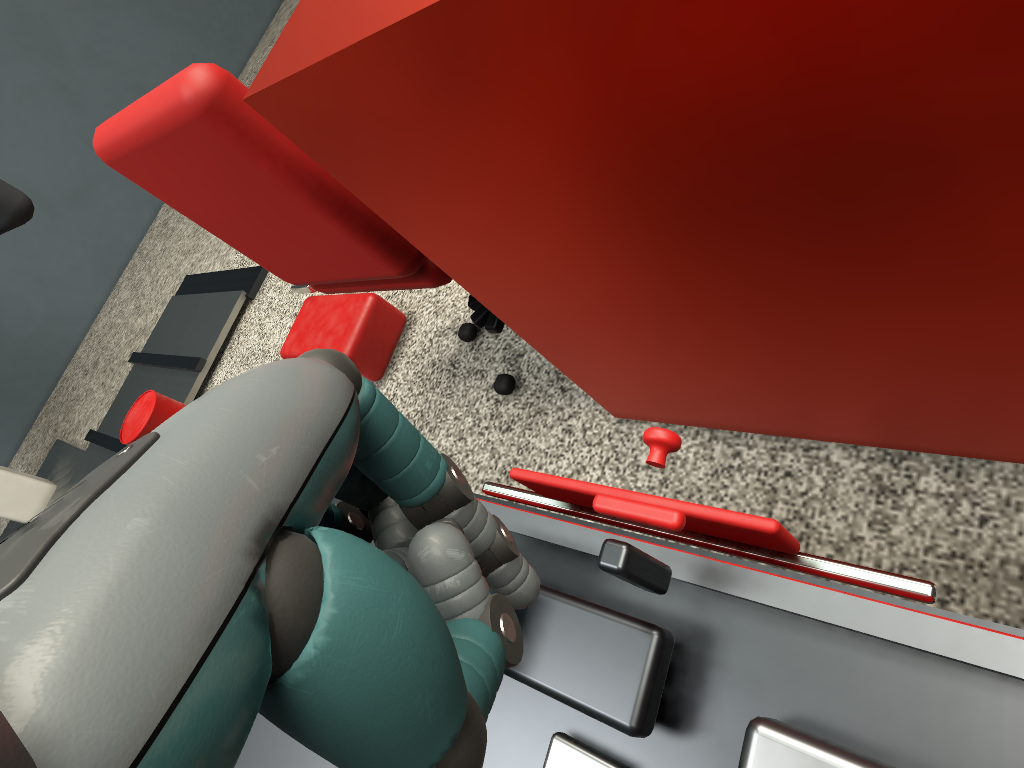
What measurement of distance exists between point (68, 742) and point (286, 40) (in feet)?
2.863

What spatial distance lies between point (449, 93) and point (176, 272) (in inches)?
148.21

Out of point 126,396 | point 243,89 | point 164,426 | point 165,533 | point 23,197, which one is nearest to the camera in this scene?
point 165,533

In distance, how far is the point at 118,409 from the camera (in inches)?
126.05

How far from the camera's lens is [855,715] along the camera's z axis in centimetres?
28.7

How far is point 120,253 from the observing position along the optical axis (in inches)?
176.77

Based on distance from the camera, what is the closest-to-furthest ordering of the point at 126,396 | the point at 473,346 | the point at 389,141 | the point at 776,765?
the point at 776,765, the point at 389,141, the point at 473,346, the point at 126,396

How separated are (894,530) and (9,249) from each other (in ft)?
16.441

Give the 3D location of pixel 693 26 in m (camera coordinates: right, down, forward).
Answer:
(0.138, -0.273, 0.476)

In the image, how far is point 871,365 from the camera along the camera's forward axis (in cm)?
85.4

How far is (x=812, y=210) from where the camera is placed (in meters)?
0.615

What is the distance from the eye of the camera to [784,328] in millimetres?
840

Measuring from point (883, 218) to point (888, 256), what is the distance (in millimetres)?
63

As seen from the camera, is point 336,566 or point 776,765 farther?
point 776,765

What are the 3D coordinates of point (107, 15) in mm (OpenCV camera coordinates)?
(-2815, -2565, 4339)

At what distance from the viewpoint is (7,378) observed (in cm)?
405.0

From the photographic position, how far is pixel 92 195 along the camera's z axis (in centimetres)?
433.9

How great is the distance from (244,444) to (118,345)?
14.597 feet

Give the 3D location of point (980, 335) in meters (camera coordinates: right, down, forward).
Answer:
(0.534, -0.055, 0.711)

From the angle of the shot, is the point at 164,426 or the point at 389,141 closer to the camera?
the point at 164,426

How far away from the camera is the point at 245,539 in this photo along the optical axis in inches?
3.41

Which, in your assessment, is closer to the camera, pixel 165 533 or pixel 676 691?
pixel 165 533

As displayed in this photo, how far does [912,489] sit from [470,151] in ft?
2.992
